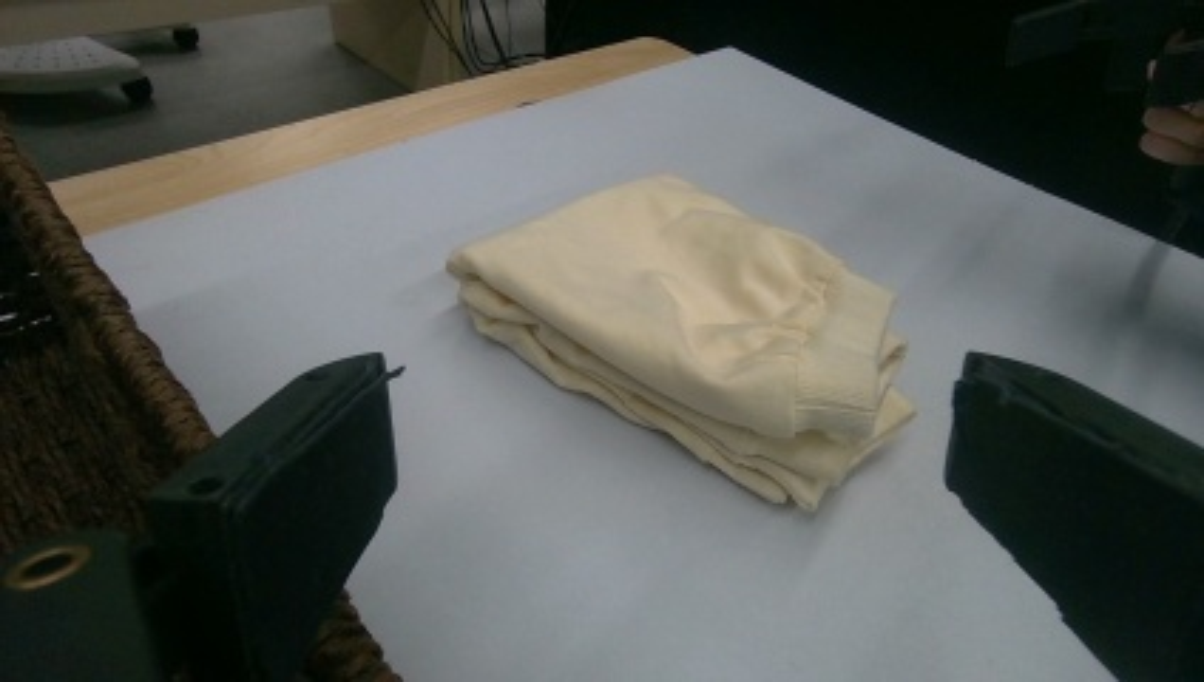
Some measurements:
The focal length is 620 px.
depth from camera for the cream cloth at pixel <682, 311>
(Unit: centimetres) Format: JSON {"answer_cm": 28.5}
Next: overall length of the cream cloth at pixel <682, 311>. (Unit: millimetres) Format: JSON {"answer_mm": 197}
